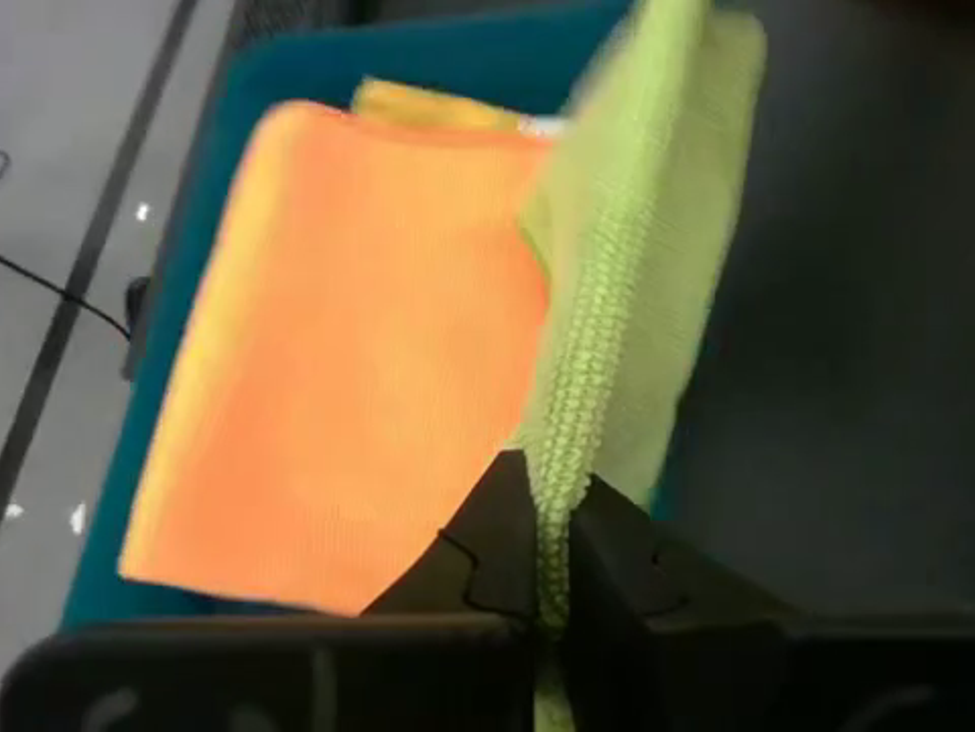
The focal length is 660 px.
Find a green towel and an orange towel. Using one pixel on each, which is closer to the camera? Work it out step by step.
Green towel: at (630, 212), depth ≈ 9.8 cm
Orange towel: at (356, 364), depth ≈ 22.9 cm
Compare the depths: 9.8 < 22.9
Closer: green towel
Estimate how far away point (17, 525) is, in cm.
141.2
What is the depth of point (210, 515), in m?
0.21
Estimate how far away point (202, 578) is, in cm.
20.5
